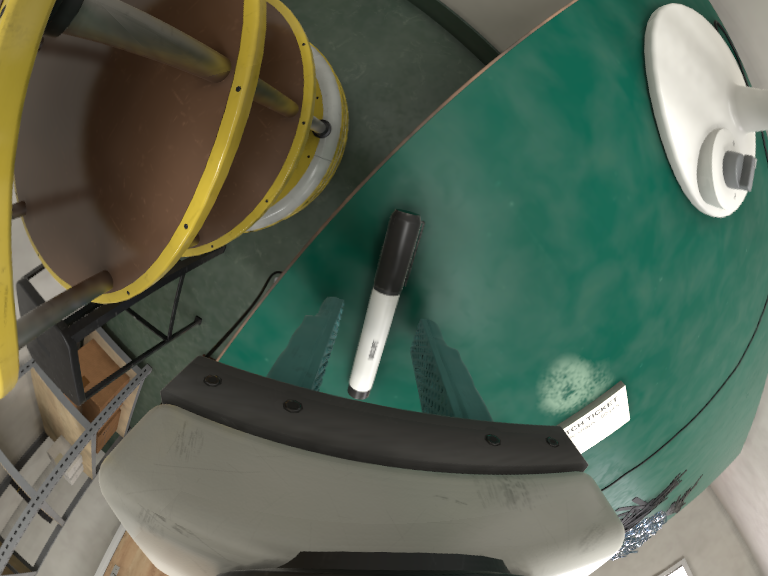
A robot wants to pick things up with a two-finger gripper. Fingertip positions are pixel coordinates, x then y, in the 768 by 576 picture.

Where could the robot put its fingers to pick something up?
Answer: [[350, 304], [408, 318]]

